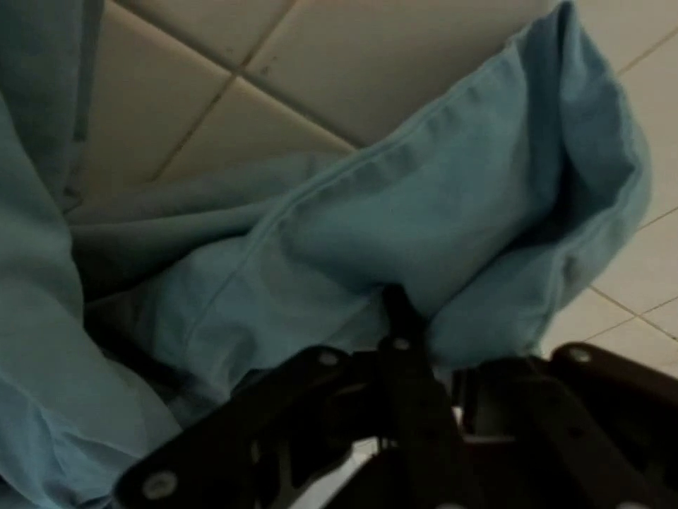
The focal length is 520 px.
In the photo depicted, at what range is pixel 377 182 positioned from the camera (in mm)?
148

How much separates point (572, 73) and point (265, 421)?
11.9cm

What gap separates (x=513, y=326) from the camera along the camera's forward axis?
13.6 cm

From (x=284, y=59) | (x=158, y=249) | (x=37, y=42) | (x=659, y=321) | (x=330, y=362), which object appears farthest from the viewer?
(x=659, y=321)

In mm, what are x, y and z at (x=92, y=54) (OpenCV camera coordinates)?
(-73, -59, 152)

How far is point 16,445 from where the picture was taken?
181 millimetres

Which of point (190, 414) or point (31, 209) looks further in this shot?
point (190, 414)

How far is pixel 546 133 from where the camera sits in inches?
5.88

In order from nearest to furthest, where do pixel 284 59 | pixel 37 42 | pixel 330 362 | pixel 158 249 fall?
pixel 330 362, pixel 37 42, pixel 284 59, pixel 158 249

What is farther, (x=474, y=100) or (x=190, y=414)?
(x=190, y=414)

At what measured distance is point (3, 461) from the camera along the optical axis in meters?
0.182

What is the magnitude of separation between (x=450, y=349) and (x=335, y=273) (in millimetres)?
46

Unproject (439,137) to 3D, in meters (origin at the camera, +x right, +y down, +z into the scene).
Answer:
(0.028, -0.032, 0.144)

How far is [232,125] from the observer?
0.183 metres

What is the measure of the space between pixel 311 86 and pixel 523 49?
0.220 feet

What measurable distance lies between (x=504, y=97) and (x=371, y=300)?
0.073 meters

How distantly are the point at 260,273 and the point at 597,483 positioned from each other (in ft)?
0.357

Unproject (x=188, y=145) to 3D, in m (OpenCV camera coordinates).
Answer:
(-0.054, -0.039, 0.186)

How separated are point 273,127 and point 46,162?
76mm

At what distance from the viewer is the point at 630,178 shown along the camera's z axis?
0.464 feet

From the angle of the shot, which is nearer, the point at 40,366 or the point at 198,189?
the point at 40,366

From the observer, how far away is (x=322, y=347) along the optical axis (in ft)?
0.400

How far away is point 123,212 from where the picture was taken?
198 millimetres
